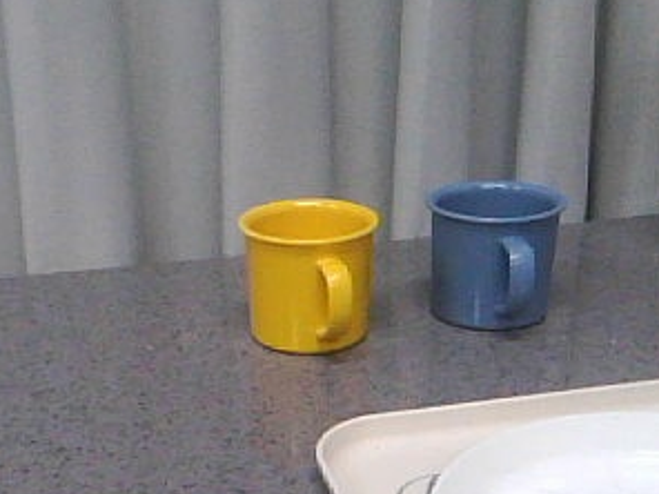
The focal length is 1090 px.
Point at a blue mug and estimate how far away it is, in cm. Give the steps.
Position in the image: (490, 225)
Edges: (433, 254), (553, 254)
Span in the image = 553 - 433 = 120 px
Real span ~ 6.5 cm
Distance from the camera = focal length * real span / span in the image = 1090 * 6.5 / 120 = 59.0 cm
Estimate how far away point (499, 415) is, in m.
0.504
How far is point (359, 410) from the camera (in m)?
0.530
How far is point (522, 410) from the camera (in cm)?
50.5
